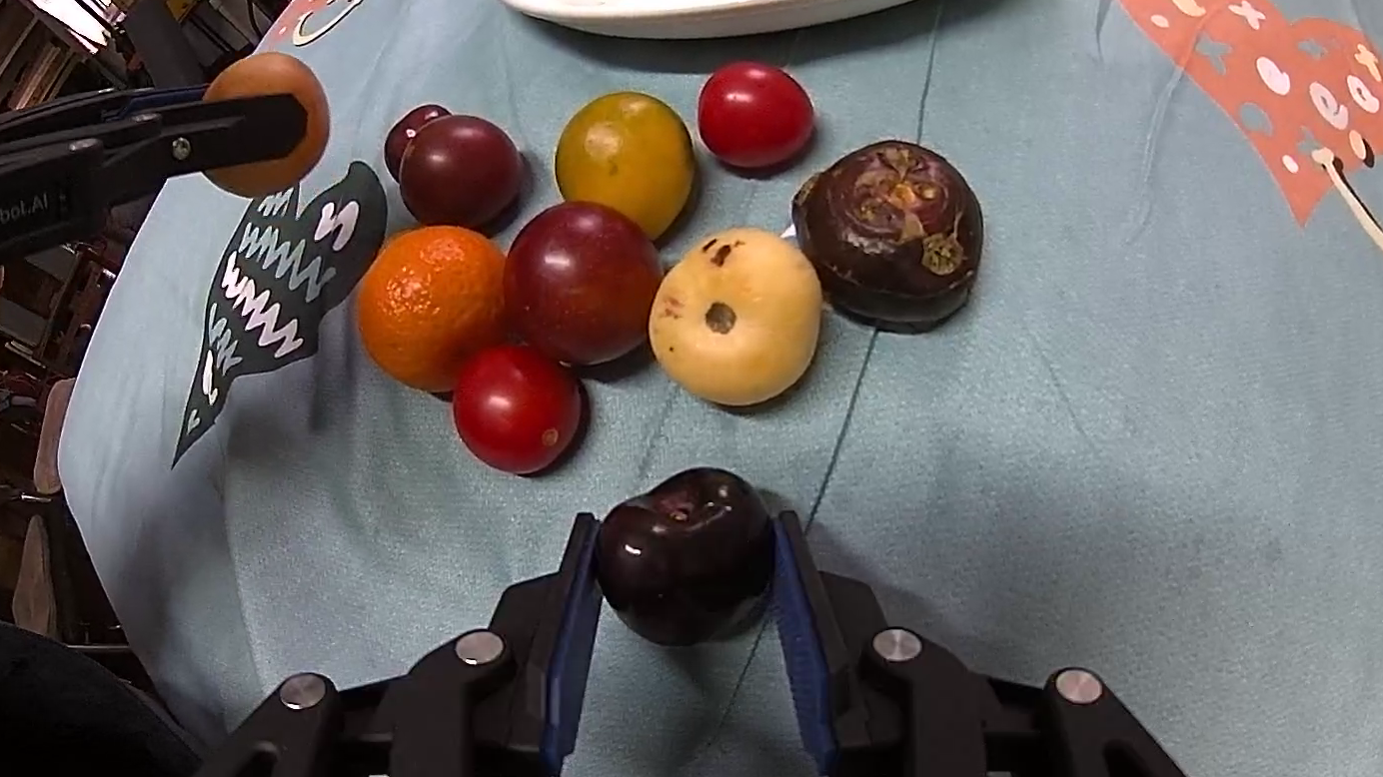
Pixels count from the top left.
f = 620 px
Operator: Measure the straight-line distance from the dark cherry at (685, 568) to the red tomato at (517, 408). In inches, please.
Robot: 2.3 in
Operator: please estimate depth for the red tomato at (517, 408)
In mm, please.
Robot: 137 mm
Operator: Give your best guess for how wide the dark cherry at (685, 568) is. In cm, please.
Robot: 3.4 cm
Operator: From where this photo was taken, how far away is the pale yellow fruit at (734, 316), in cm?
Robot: 12.2 cm
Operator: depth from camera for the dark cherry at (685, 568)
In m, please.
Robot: 0.101 m
